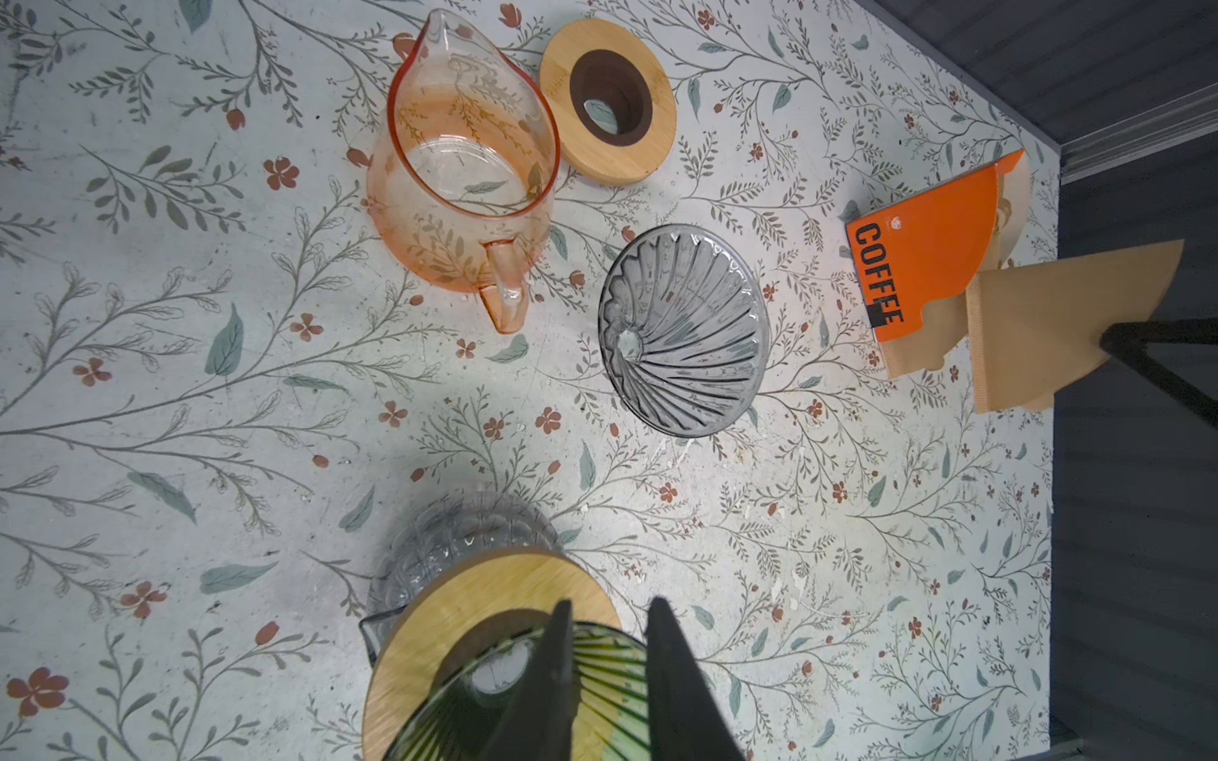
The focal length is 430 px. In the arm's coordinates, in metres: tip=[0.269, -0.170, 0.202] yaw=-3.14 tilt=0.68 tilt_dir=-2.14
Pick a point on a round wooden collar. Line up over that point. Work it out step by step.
Round wooden collar: pixel (598, 65)
Going straight down, the gripper lands at: (484, 495)
Offset right in the picture ≈ 0.062 m
Offset up in the picture ≈ 0.263 m
Picture right, in the arm's axes = (cos(yaw), sin(yaw)) = (cos(-3.14), sin(-3.14)) = (-1.000, -0.002)
Picture up, in the arm's axes = (-sin(yaw), cos(yaw)) = (0.002, -1.000)
Move = offset right · picture right + offset up · picture up = 0.062 · (-1.000, -0.002) + 0.263 · (0.002, -1.000) = (-0.061, -0.263) m
Goal = tip + move = (0.269, -0.170) + (-0.061, -0.263) = (0.208, -0.433) m
Distance to move = √((-0.061)² + (-0.263)²) = 0.270 m
Lined up before moving (within 0.02 m)? 0.270 ≥ 0.02, so no
